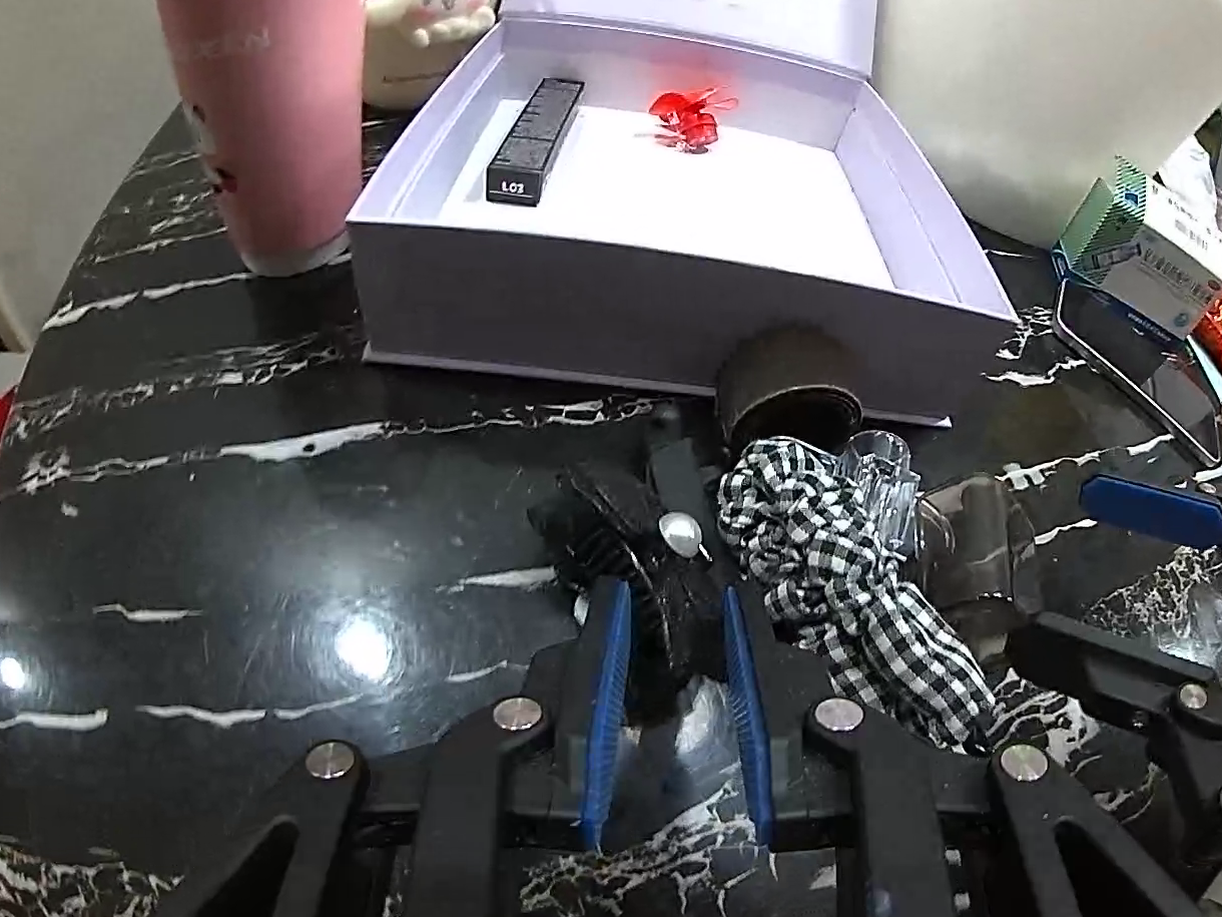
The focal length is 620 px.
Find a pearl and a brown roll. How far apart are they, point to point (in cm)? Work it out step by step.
Pearl: at (679, 533), depth ≈ 14.4 cm
Brown roll: at (787, 382), depth ≈ 17.5 cm
Gap across the image ≈ 5.0 cm
Depth gap = 17.5 − 14.4 = 3.1 cm
Distance = √(gap across the image² + depth gap²) = √(5.0² + 3.1²) = 5.9 cm
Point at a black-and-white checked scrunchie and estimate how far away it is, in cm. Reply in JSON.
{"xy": [835, 562], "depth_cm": 13.1}
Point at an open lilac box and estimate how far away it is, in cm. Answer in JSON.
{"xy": [675, 322], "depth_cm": 18.9}
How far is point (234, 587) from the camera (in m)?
0.14
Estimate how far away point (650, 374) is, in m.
0.21
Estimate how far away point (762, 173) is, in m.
0.32
